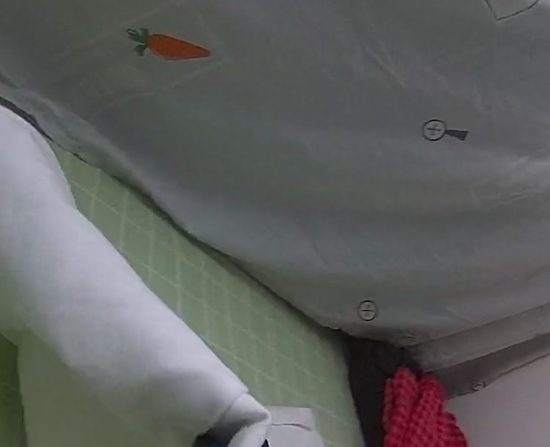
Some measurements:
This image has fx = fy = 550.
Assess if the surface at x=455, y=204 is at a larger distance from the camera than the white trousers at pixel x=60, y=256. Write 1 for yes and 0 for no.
1

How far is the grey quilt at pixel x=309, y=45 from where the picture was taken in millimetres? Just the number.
479

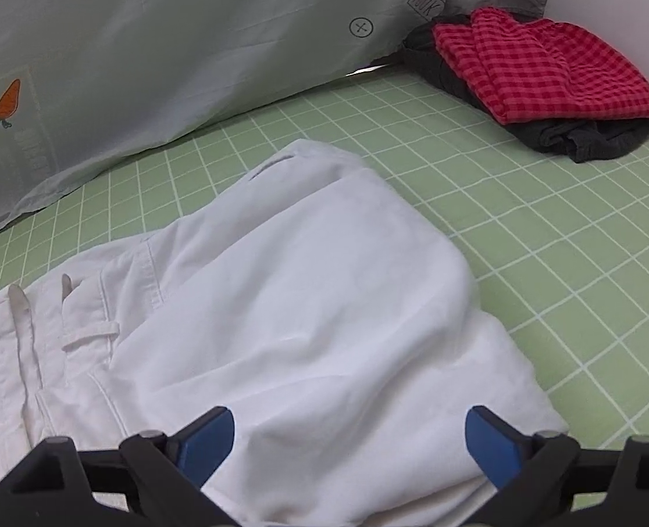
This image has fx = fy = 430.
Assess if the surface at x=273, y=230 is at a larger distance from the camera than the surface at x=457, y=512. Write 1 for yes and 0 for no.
1

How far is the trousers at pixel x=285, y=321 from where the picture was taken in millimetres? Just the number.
229

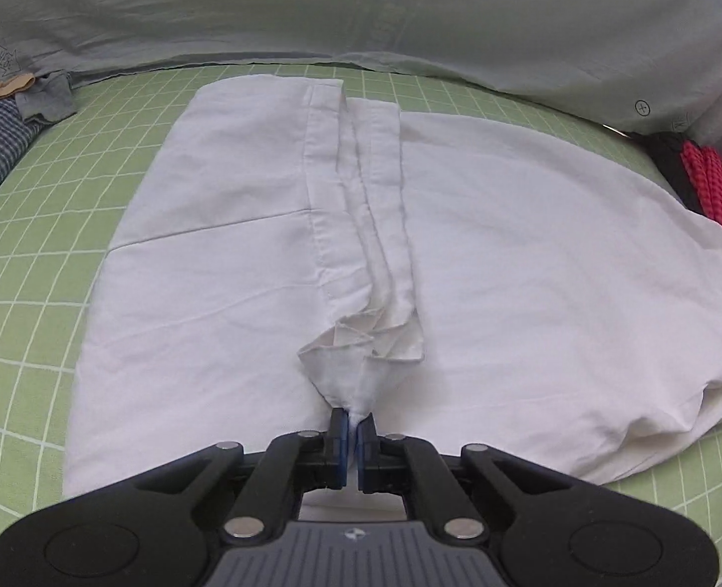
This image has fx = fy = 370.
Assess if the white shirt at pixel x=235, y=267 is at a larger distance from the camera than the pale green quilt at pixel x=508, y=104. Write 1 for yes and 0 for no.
0

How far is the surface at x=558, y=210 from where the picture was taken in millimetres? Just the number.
268

